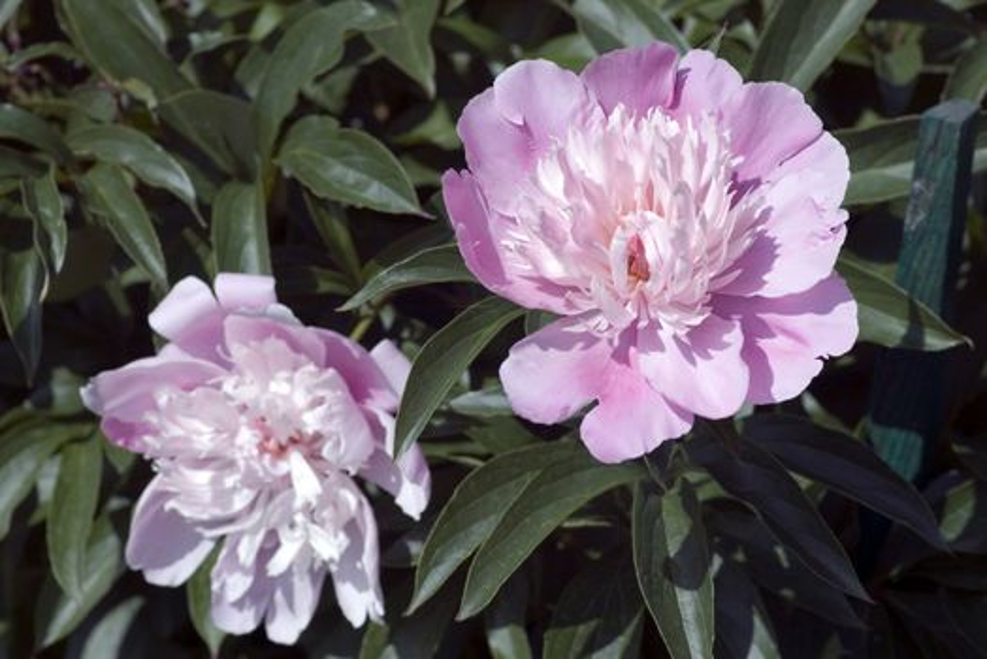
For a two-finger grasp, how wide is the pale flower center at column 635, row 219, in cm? 8.5 cm
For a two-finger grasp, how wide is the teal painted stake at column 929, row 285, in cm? 2.0 cm
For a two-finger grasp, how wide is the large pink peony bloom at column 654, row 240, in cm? 14.2 cm
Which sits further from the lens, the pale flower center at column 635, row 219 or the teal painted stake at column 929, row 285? the teal painted stake
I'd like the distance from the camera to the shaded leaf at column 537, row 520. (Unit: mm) 801 mm
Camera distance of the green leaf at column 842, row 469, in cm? 83.6 cm
